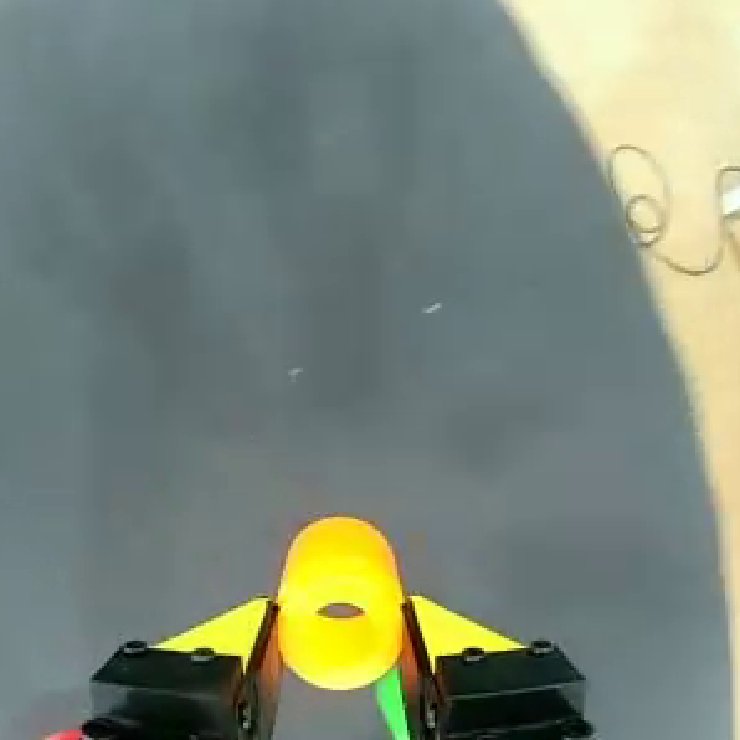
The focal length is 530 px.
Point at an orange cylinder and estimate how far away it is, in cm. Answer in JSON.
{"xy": [341, 592], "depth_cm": 10.4}
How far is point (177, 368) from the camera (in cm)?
20.5
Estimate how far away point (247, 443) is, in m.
0.21
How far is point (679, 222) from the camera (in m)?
1.09
